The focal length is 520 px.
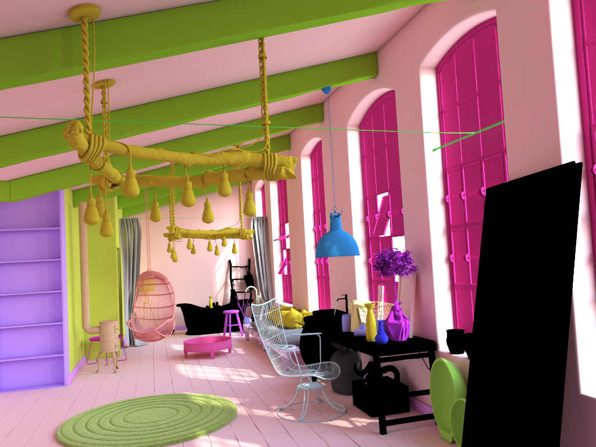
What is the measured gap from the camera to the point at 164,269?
13357 millimetres

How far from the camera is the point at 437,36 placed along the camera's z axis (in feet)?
16.2

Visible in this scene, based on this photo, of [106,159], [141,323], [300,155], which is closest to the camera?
[106,159]

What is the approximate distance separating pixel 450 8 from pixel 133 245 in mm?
8706

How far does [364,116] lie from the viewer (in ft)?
23.4

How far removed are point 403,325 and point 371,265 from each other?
2.00 metres

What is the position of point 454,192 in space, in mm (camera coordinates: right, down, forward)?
(1556, -368, 5119)

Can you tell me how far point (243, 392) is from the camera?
21.9 feet

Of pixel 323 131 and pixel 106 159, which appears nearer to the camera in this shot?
pixel 106 159

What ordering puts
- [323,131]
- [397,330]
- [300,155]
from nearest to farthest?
1. [397,330]
2. [323,131]
3. [300,155]

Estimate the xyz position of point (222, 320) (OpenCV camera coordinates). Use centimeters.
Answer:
(-181, 220, 1241)

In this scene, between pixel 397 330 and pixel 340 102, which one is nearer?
pixel 397 330

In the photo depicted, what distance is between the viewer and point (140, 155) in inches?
130

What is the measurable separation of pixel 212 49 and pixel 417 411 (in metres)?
4.18

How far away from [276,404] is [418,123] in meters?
3.56

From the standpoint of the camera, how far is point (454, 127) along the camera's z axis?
201 inches

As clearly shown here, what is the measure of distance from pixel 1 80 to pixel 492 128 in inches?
149

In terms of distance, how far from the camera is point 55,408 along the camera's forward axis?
21.0 feet

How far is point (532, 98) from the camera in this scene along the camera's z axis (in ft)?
12.3

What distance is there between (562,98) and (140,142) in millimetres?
5277

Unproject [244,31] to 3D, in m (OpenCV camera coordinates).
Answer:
(-0.38, -1.41, 3.67)

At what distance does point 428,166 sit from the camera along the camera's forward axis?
5.24 meters
